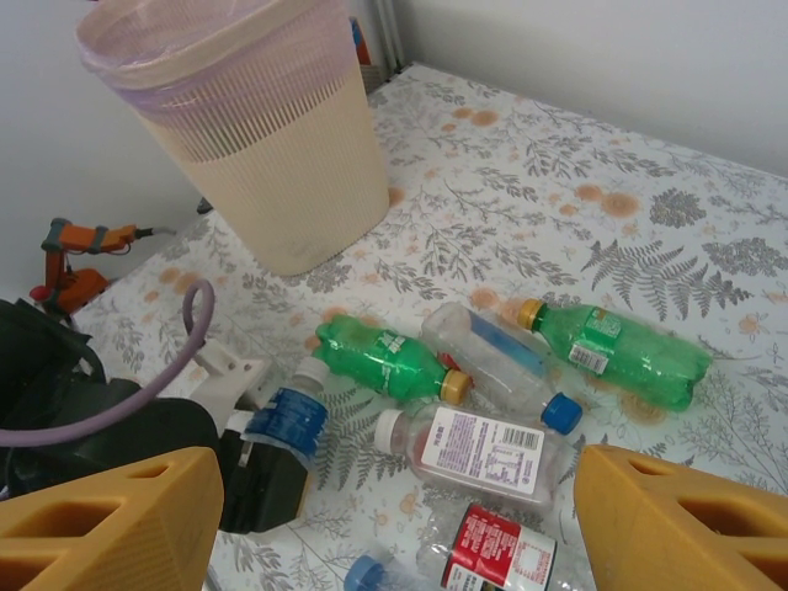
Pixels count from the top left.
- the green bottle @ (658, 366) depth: 39.3 centimeters
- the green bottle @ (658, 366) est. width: 5.4 centimeters
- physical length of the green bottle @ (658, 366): 15.5 centimeters
